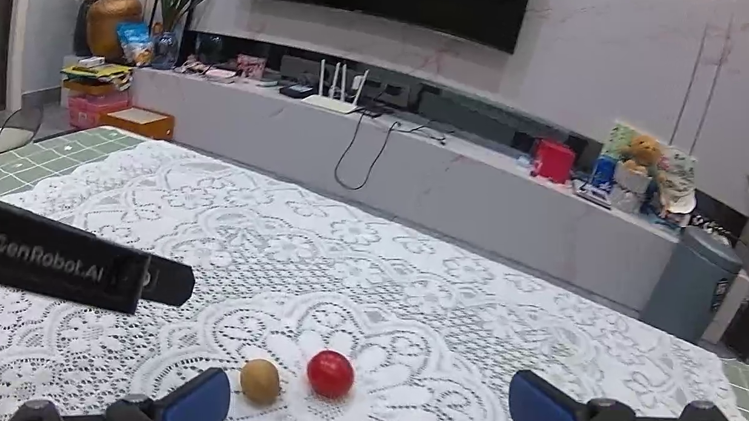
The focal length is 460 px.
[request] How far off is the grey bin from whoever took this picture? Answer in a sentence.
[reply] The grey bin lies at roughly 1131 mm from the camera.
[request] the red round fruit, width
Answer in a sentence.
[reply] The red round fruit is approximately 30 mm in width.
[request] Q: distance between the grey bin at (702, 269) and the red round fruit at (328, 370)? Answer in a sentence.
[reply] The estimated distance from the red round fruit at (328, 370) to the grey bin at (702, 269) is 1349 mm.
